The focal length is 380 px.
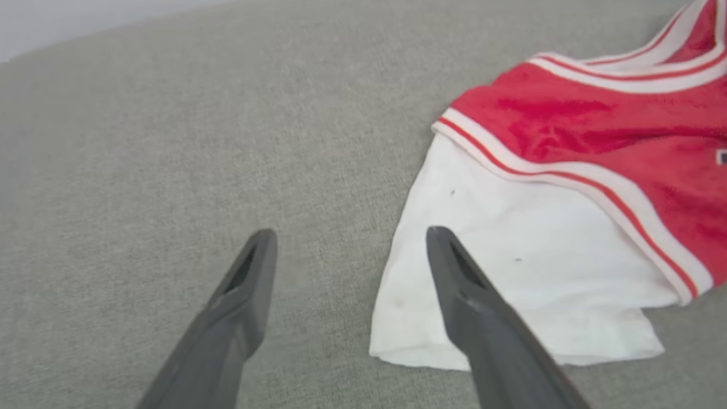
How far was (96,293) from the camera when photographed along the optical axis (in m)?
0.195

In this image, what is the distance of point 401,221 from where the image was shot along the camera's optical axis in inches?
7.86

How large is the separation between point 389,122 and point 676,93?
0.534 ft

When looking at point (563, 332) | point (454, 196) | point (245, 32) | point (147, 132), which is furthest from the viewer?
point (245, 32)

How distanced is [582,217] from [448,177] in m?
0.065

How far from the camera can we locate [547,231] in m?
0.182

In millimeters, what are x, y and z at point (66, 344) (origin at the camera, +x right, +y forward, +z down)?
(-147, 185, 69)

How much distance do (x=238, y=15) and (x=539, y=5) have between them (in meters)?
0.241

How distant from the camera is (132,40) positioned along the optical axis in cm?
30.6

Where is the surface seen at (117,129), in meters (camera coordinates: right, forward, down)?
(-0.167, 0.251, -0.051)

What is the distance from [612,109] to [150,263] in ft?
0.868

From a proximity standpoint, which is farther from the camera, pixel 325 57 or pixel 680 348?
pixel 325 57

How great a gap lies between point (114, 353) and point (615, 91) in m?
0.296

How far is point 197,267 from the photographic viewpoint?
0.197 m

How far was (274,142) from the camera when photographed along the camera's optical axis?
0.233 meters

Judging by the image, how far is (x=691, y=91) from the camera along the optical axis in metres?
0.211

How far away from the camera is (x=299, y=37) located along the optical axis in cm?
28.5

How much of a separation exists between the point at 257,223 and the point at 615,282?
0.577 ft

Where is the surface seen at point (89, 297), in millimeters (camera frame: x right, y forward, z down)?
(-142, 195, 48)

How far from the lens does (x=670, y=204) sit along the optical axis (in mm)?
176

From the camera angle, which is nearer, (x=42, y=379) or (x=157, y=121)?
(x=42, y=379)

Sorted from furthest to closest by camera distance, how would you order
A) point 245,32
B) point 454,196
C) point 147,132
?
point 245,32, point 147,132, point 454,196

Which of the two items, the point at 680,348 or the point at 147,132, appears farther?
the point at 147,132
